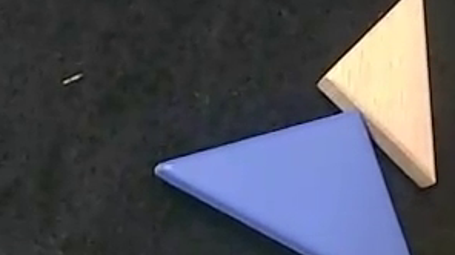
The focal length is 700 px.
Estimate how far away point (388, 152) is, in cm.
16.3
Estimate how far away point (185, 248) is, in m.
0.154
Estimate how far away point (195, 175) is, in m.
0.149
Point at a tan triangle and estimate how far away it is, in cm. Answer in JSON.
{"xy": [380, 80], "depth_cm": 16.1}
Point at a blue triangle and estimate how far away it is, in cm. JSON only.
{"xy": [305, 183], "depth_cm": 15.3}
